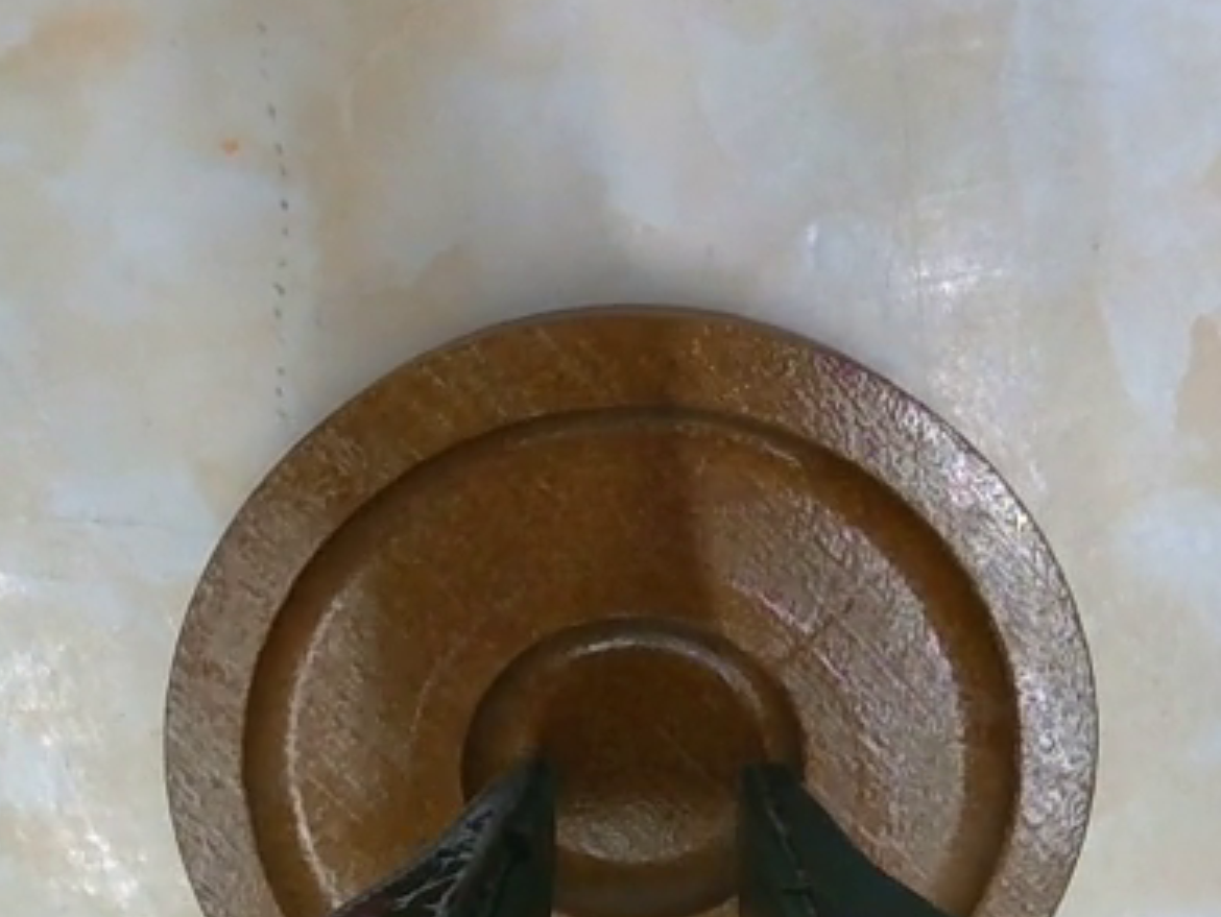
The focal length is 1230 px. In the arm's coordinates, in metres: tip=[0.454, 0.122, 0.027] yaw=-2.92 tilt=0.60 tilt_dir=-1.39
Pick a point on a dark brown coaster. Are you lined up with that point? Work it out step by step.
Dark brown coaster: at (659, 552)
Where the gripper would land, going straight down: (645, 771)
Offset right in the image ≈ 0.002 m
Offset up in the image ≈ 0.028 m
Image right, in the arm's axes = (cos(yaw), sin(yaw)) = (cos(-2.92), sin(-2.92)) = (-0.976, -0.220)
Image up, in the arm's axes = (-sin(yaw), cos(yaw)) = (0.220, -0.976)
Move = offset right × image right + offset up × image up = 0.002 × (-0.976, -0.220) + 0.028 × (0.220, -0.976) = (0.004, -0.028) m
New position = tip + move = (0.454, 0.122) + (0.004, -0.028) = (0.458, 0.094) m
Length of the move = √(0.004² + (-0.028)²) = 0.028 m
Lined up (within 0.02 m)? 0.028 ≥ 0.02, so no
